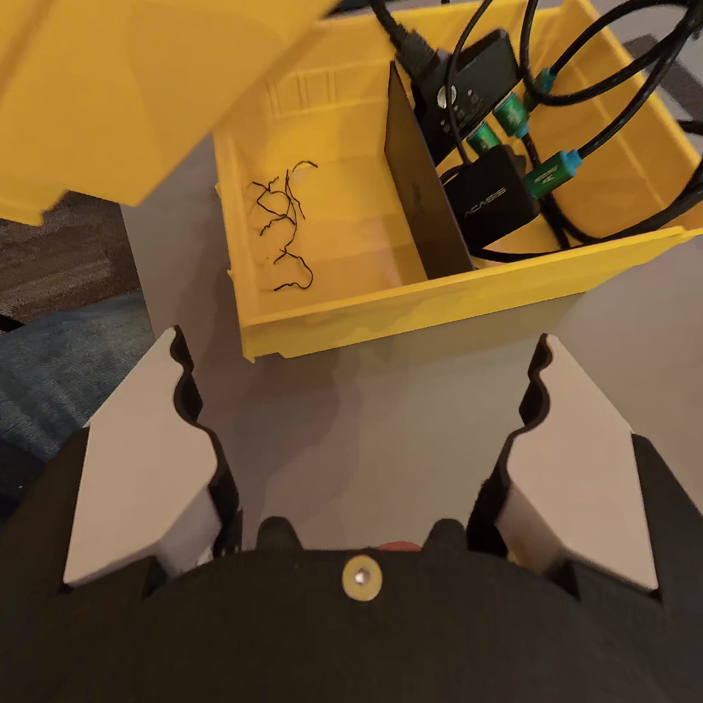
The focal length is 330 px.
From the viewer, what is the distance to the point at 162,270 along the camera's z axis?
28.6 cm

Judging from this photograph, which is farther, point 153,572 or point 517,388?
point 517,388

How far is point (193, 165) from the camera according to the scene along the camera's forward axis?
322 mm

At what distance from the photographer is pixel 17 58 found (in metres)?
0.083

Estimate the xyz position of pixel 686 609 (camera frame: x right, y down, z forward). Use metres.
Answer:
(0.051, 0.039, 0.049)

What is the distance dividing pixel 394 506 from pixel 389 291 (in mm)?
151

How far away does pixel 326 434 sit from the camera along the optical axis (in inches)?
9.64

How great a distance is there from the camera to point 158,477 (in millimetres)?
69

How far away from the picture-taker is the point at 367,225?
0.299 m

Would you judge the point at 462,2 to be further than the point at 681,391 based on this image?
Yes

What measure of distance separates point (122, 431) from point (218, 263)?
0.237 metres

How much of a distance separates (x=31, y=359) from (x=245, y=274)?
7.98 inches

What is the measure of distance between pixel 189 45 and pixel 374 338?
0.194m

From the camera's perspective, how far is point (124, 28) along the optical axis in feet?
0.280

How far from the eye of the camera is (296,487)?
234 mm

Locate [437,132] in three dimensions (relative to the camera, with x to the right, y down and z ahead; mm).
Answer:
(73, -185, 277)

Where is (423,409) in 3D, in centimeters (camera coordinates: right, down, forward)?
(5.5, 4.4, 25.0)

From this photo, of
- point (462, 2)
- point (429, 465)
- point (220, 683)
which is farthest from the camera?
point (462, 2)

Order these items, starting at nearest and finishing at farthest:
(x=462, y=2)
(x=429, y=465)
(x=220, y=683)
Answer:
(x=220, y=683) → (x=429, y=465) → (x=462, y=2)

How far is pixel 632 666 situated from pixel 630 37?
2.006 ft

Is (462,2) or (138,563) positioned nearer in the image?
(138,563)

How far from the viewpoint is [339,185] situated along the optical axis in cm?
31.1

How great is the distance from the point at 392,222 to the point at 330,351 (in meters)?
0.134
